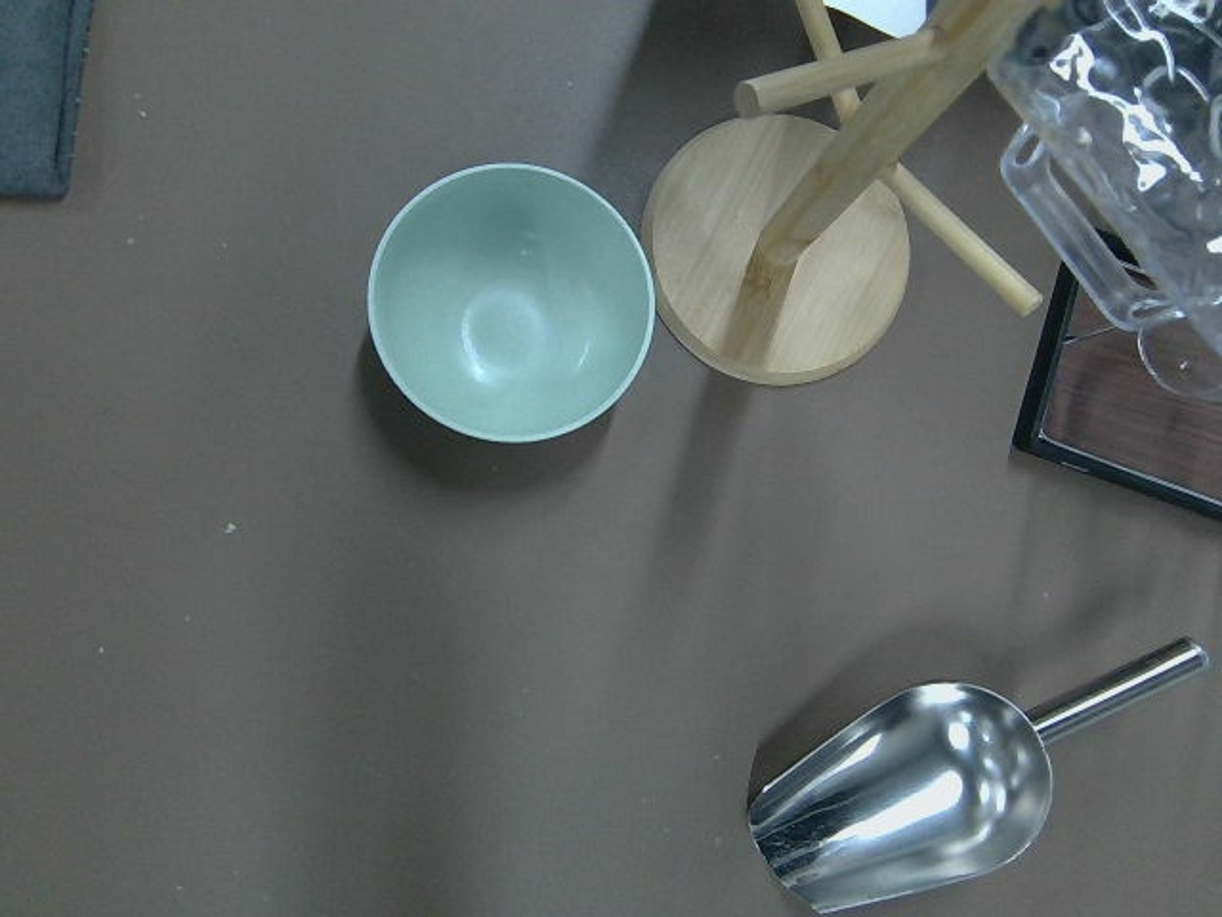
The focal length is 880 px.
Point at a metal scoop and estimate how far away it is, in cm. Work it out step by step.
Location: (907, 791)
Edges: (960, 682), (1011, 861)
Size in pixels = √((1011 − 960)² + (861 − 682)²) = 186 px
True size ≈ 8.8 cm
Depth = focal length × true size ÷ size in pixels = 880 × 8.8 ÷ 186 = 41.6 cm
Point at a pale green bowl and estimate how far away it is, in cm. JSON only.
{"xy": [508, 306], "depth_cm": 46.2}
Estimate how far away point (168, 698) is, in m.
0.434
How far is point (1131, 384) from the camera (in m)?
0.502
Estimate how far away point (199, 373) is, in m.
0.450
